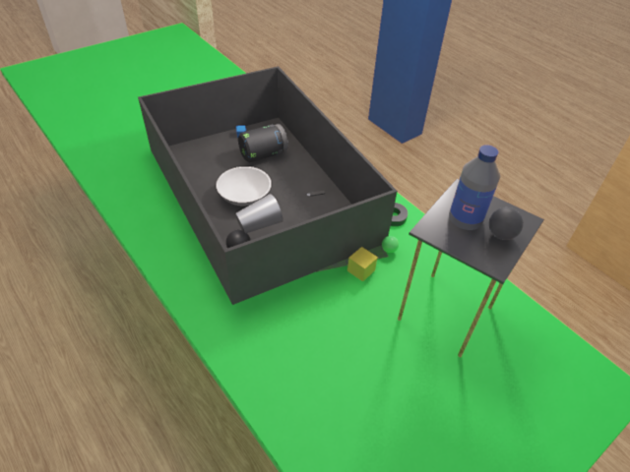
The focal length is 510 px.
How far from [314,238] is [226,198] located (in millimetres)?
299

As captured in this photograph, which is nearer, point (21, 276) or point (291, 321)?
point (291, 321)

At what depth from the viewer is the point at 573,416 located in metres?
0.950

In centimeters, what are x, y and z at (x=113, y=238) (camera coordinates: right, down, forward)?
(-79.7, 1.0, 206.3)

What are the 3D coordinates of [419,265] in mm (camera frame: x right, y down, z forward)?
(247, 68, 1197)

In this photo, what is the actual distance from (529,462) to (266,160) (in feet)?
3.180

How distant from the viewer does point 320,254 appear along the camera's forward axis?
1.135 meters

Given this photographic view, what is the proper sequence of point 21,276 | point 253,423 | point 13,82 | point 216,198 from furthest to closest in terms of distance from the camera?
point 21,276
point 13,82
point 216,198
point 253,423

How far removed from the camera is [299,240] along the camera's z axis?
1.066 m

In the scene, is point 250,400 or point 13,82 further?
point 13,82

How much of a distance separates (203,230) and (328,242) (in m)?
0.271

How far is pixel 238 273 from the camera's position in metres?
1.041

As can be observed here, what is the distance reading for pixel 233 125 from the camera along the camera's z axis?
1529mm

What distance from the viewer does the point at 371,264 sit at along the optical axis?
1.138 meters

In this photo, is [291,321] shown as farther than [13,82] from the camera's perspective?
No

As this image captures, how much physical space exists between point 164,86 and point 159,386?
0.968m

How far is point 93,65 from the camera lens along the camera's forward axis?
1766mm

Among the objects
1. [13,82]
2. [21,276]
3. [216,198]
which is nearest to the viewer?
[216,198]

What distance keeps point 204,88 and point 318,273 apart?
0.621 meters

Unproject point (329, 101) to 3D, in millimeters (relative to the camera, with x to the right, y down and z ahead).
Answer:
(79, -738, 2814)

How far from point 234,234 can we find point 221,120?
1.570ft

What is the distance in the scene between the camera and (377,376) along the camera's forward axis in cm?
99.6

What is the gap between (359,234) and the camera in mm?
1159
